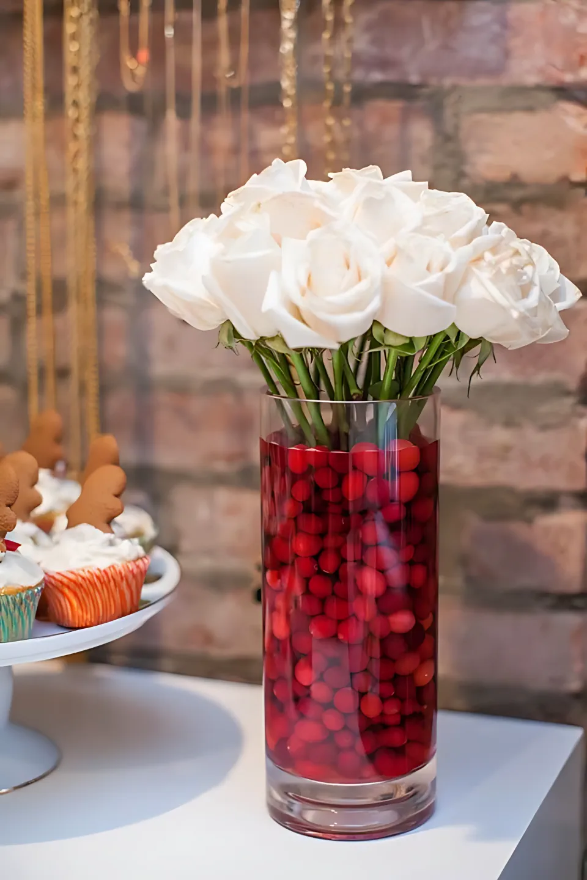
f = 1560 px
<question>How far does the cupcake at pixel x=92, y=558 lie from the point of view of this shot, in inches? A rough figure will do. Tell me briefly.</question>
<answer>36 in.</answer>
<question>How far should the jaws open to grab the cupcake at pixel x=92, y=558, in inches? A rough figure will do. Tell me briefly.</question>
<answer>3 in or so.</answer>
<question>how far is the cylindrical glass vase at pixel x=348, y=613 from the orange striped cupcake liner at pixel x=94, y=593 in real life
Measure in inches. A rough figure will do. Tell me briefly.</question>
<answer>Roughly 6 in in a straight line.</answer>
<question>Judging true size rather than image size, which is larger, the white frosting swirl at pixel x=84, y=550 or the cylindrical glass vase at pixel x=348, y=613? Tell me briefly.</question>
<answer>The cylindrical glass vase, by longest dimension.</answer>
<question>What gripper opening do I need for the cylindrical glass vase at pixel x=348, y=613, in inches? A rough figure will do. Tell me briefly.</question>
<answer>The cylindrical glass vase at pixel x=348, y=613: about 4 in.</answer>
